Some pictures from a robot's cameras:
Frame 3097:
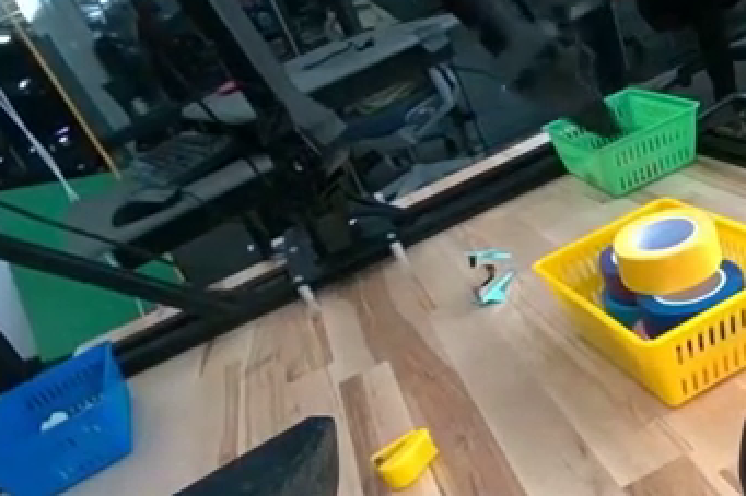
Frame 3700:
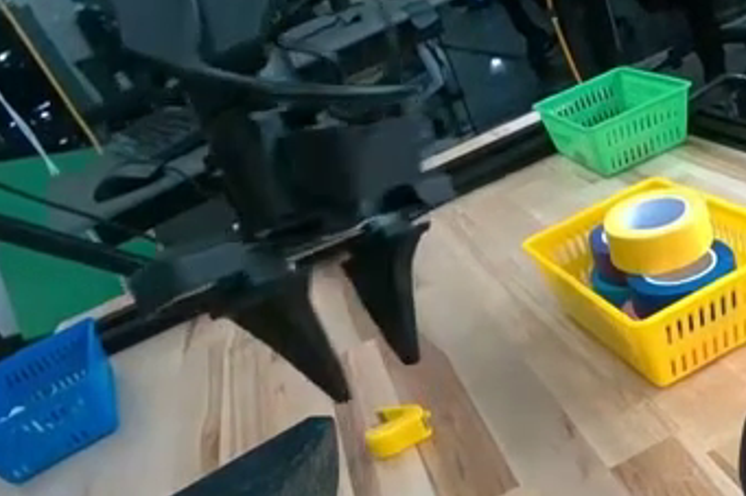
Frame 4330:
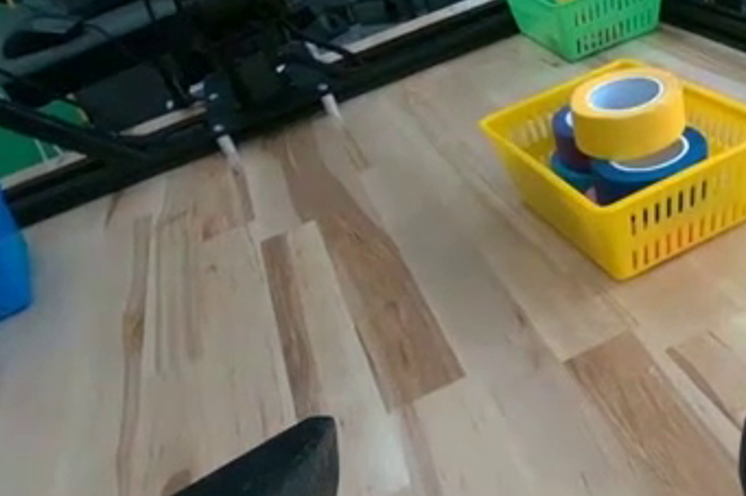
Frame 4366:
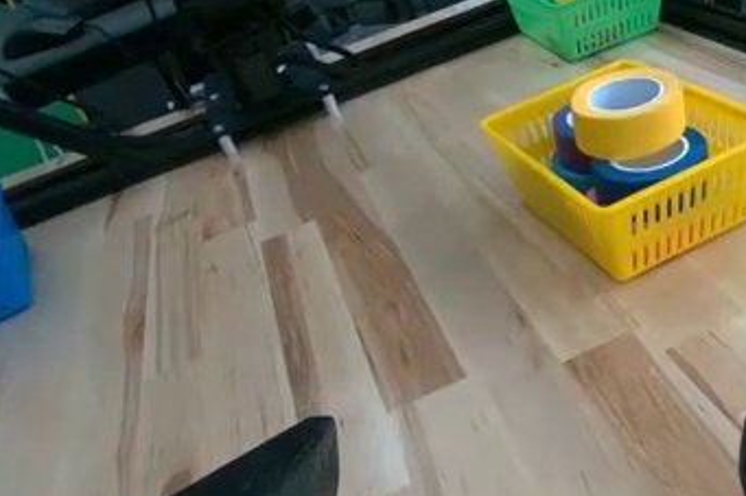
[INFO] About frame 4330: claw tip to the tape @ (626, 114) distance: 29 cm.
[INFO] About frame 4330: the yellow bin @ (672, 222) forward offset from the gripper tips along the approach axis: 26 cm.
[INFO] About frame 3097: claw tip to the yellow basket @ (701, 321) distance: 28 cm.
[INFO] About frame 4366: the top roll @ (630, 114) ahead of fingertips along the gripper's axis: 28 cm.
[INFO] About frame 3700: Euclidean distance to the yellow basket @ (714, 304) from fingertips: 29 cm.
